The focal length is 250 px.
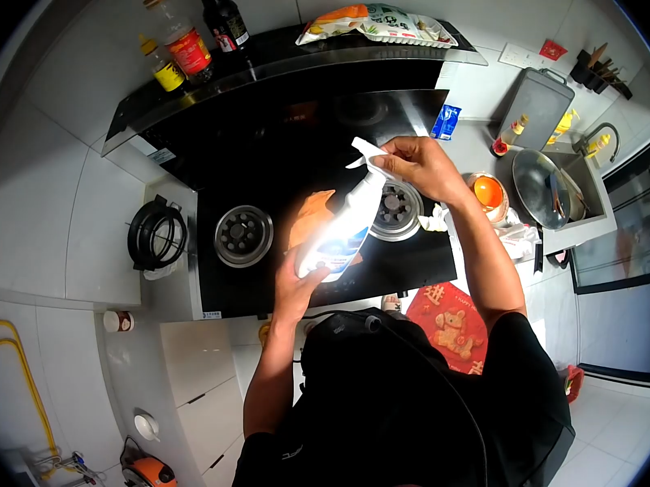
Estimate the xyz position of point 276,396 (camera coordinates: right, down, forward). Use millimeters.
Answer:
(-87, 271, 378)

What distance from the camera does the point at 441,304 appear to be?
4.717 feet

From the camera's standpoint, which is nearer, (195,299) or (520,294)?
(520,294)

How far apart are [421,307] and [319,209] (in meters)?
1.075

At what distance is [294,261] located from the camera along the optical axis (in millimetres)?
447

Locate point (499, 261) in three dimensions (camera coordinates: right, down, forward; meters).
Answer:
(0.277, 0.026, 0.324)

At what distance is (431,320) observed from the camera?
1.422 m

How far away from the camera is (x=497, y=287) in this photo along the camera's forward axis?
1.079 feet

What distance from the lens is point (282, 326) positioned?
0.418m

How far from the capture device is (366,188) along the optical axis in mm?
367

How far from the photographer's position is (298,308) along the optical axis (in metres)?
0.428

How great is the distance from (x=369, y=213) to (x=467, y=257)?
177mm

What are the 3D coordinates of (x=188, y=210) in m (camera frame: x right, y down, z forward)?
(-0.529, -0.131, 0.862)

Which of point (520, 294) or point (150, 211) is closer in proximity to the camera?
point (520, 294)

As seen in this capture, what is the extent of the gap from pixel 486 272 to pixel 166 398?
49.06 inches

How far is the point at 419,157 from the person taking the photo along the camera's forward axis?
0.308 metres

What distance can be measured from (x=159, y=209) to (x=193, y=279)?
0.290 meters

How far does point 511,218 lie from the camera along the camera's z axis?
0.729 m

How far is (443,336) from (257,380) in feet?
4.545

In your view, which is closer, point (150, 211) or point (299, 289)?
point (299, 289)

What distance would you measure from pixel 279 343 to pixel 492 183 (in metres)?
0.782
